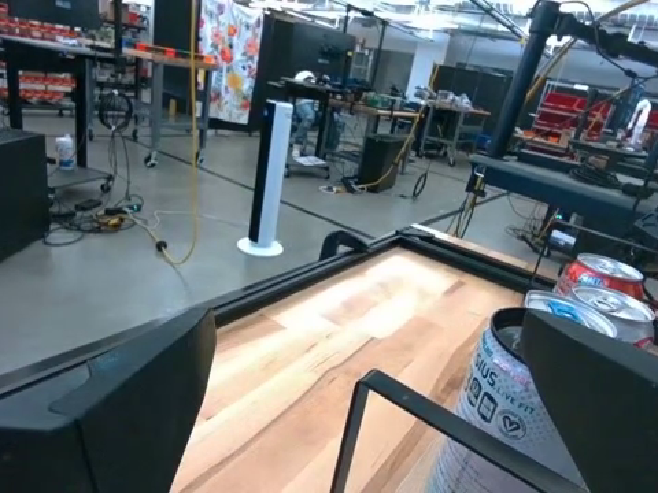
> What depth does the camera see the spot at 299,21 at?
4.19 metres.
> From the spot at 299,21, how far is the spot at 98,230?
Just about 2.85 metres.
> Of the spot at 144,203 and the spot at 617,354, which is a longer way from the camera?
That would be the spot at 144,203.
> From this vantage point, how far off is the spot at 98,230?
Estimated at 2.47 metres.
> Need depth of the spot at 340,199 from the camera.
3.84 metres.
